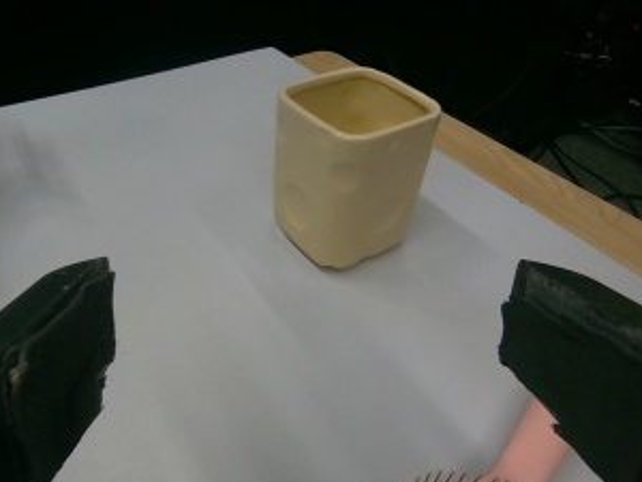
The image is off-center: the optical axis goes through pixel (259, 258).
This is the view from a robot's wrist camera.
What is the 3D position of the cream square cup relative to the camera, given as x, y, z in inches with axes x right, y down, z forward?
[2.1, -2.0, 10.3]
